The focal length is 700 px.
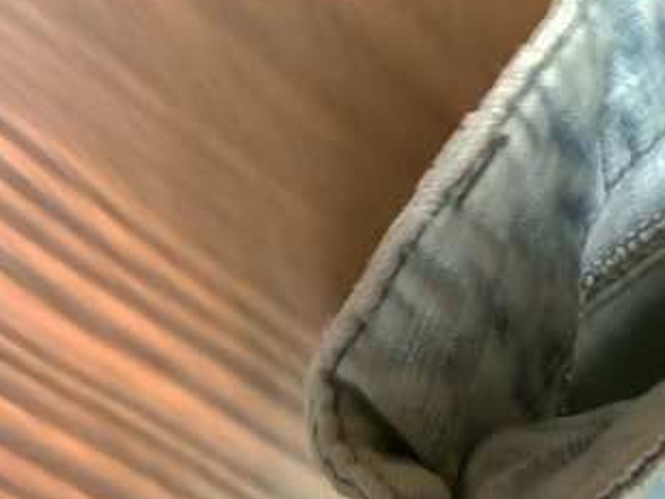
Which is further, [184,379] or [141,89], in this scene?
[184,379]

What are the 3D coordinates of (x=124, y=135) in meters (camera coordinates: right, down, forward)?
(-0.031, -0.018, 0.116)

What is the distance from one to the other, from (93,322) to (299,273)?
0.035 metres

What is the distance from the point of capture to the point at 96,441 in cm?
13.7

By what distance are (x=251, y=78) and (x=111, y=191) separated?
0.028 meters

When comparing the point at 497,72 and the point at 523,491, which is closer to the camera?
the point at 523,491

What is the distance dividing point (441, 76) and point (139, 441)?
87 millimetres

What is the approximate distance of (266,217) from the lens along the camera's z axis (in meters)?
0.124

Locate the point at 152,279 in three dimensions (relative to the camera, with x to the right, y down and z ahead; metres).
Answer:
(-0.030, 0.005, 0.126)

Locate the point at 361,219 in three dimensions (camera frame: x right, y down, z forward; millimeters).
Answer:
(6, -5, 127)

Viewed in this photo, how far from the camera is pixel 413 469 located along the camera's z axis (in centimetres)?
9.1

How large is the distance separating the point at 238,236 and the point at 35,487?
61 mm

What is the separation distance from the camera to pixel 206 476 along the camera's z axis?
0.144m

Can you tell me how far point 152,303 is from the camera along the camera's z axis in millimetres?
127

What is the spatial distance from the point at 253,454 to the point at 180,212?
5.3 cm

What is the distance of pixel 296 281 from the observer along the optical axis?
13.0 centimetres

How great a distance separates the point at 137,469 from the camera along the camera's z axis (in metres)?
0.141

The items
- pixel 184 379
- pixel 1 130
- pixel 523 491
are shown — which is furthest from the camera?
pixel 184 379

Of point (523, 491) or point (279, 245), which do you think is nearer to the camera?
point (523, 491)

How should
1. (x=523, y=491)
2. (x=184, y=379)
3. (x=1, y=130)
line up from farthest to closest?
(x=184, y=379)
(x=1, y=130)
(x=523, y=491)

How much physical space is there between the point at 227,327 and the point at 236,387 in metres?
0.013

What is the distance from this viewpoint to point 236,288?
0.129 meters

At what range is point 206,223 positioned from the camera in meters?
0.123
